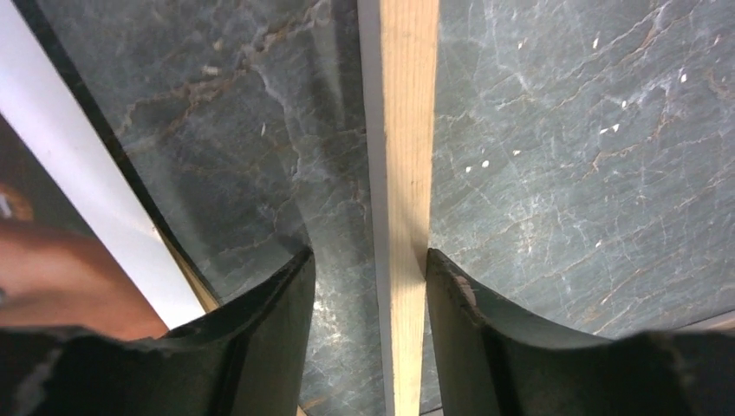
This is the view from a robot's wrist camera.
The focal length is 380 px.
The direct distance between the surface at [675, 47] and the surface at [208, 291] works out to 204mm.
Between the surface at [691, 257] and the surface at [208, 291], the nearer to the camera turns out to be the surface at [208, 291].
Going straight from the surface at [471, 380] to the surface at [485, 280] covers 123mm.
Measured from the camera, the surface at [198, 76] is 102mm away.
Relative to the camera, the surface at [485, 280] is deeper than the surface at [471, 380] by 117mm.
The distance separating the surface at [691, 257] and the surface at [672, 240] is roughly 38mm.
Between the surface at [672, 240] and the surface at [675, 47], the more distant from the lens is the surface at [672, 240].
